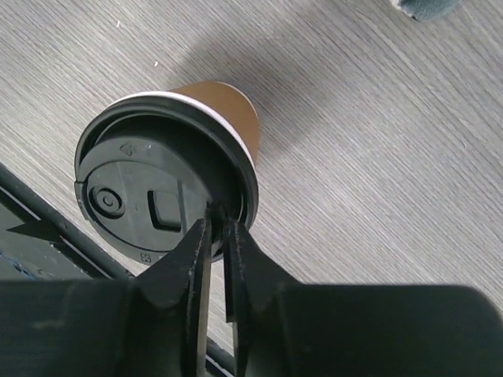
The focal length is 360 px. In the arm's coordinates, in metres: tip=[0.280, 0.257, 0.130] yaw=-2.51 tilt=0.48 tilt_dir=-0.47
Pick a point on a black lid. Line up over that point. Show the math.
Black lid: pixel (152, 170)
Going straight down, the gripper lands at: (219, 227)
Offset right in the image ≈ -0.028 m
Offset up in the image ≈ 0.021 m
Image right, in the arm's axes = (cos(yaw), sin(yaw)) = (cos(-2.51), sin(-2.51)) = (-0.807, -0.590)
Image up, in the arm's axes = (-sin(yaw), cos(yaw)) = (0.590, -0.807)
Move = offset right × image right + offset up × image up = -0.028 × (-0.807, -0.590) + 0.021 × (0.590, -0.807) = (0.035, 0.000) m
Target = tip + move = (0.280, 0.257) + (0.035, 0.000) = (0.315, 0.257) m
Length of the move = √(0.035² + 0.000²) = 0.035 m
Lined up before moving (within 0.02 m)? 0.035 ≥ 0.02, so no
